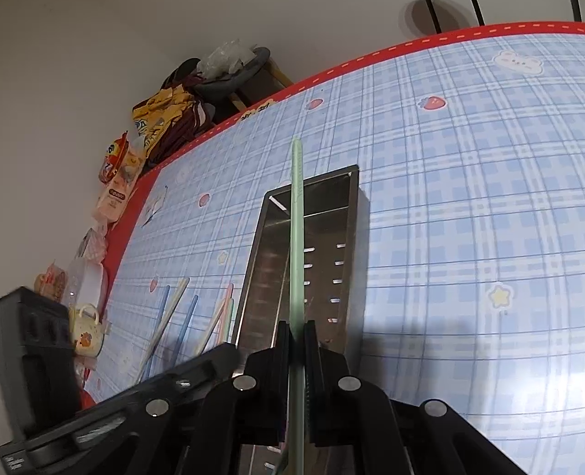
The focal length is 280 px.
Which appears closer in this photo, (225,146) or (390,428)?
(390,428)

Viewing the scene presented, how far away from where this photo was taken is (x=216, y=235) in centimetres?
36.4

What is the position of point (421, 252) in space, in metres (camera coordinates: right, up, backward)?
(0.094, -0.010, -0.191)

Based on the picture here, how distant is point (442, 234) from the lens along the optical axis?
18.7 centimetres

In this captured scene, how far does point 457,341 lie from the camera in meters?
0.147

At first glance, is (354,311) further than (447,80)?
No

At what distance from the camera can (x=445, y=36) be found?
0.953 feet

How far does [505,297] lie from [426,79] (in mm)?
266

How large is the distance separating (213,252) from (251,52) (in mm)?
889

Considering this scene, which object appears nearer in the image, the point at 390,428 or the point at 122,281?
the point at 390,428

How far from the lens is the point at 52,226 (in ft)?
2.288

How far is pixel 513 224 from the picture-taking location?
0.504 ft

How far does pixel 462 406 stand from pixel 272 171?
1.062 ft

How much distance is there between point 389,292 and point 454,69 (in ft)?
0.911

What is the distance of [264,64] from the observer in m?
0.961

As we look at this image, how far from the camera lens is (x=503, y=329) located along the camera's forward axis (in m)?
0.131

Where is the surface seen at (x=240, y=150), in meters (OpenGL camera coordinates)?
(-0.084, 0.144, -0.444)

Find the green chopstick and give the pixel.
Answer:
(296, 244)
